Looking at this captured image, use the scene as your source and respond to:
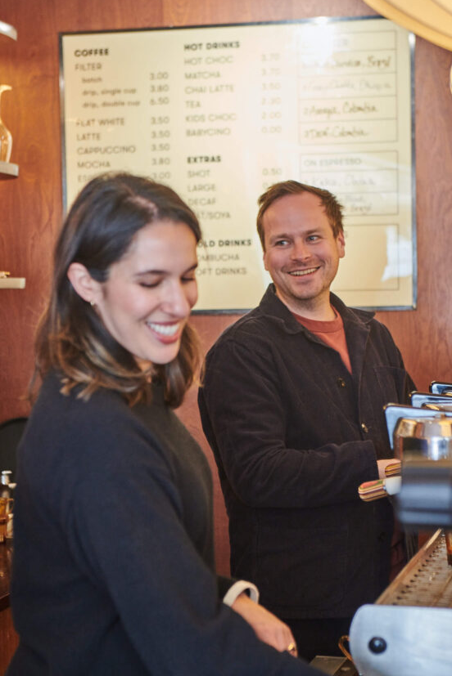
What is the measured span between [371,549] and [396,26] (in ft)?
6.33

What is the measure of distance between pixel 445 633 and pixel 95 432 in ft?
1.65

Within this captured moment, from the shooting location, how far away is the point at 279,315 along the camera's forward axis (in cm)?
229

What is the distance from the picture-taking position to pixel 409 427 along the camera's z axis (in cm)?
130

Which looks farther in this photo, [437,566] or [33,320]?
[33,320]

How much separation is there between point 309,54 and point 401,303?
941 mm

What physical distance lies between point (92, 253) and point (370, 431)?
1205 mm

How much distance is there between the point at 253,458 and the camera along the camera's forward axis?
2.08 m

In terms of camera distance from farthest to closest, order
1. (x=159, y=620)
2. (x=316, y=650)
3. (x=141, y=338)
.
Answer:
(x=316, y=650) > (x=141, y=338) > (x=159, y=620)

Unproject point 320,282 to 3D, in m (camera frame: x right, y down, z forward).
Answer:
(0.24, -0.14, 2.35)

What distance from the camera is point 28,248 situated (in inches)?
135

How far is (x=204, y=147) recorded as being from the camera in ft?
10.9

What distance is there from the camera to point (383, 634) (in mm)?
1162

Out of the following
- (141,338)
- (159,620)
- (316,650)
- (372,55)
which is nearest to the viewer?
(159,620)

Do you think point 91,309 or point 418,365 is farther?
point 418,365

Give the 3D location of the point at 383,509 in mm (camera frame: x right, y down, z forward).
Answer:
(381, 416, 2200)

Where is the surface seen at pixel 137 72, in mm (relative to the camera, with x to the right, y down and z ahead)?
(-323, -967, 3337)

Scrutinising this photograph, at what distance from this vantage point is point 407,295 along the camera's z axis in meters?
3.24

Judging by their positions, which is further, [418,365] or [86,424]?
[418,365]

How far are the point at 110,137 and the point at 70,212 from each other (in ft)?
7.10

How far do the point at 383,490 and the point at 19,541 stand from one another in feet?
1.76

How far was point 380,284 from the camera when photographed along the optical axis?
10.7ft

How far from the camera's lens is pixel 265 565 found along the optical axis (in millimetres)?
2148
